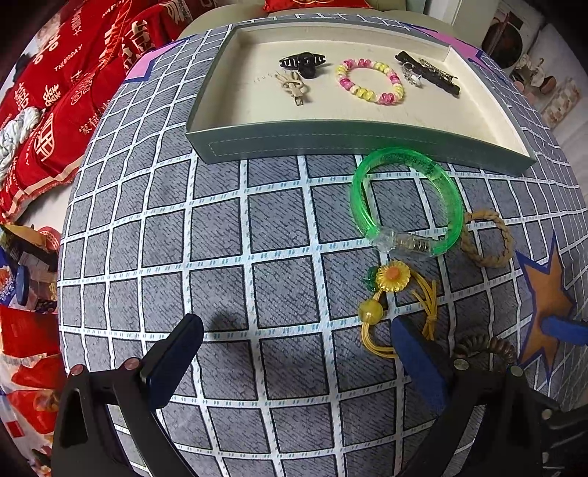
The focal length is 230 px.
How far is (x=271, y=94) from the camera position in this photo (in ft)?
0.517

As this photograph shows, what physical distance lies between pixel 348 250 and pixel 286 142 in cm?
7.6

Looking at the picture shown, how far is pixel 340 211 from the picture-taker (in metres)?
0.132

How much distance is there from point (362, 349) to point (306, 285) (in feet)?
0.157

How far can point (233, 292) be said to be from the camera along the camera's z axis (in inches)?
4.82

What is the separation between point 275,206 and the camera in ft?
0.442

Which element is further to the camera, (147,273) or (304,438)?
(147,273)

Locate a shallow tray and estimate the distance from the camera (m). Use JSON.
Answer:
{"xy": [330, 141], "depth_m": 0.127}

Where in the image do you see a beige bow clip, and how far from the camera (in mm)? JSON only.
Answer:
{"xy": [294, 86], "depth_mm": 154}

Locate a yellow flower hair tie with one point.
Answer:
(395, 297)

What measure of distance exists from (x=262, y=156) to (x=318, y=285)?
92mm

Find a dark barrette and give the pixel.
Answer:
(430, 73)

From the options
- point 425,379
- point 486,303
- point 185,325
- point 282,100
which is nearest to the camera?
point 425,379

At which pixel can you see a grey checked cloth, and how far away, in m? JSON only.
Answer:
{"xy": [228, 235], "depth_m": 0.131}

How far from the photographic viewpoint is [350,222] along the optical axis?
0.130 meters

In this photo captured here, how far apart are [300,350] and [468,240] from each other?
129 millimetres

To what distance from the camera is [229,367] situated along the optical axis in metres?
0.113

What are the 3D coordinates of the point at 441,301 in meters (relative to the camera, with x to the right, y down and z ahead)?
(0.088, 0.031, 0.115)

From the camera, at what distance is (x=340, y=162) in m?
0.141

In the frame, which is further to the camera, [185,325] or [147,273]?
[147,273]

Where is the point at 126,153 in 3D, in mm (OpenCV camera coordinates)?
(-162, -93, 157)

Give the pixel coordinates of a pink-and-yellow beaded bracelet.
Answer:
(369, 82)

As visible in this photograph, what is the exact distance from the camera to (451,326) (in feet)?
0.364
